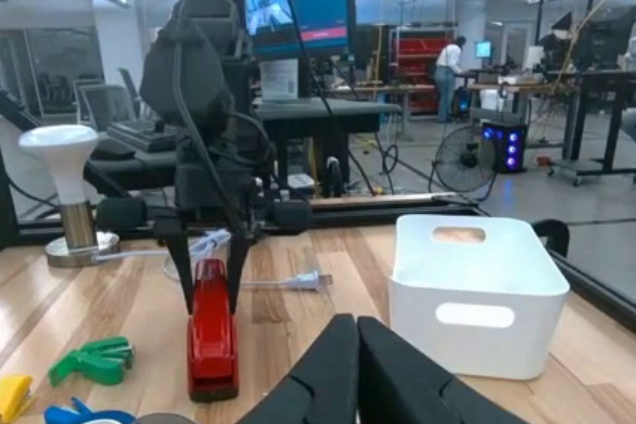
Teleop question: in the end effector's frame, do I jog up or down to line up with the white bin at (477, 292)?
down

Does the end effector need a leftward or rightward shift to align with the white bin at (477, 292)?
right

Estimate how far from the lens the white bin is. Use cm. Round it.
38 centimetres

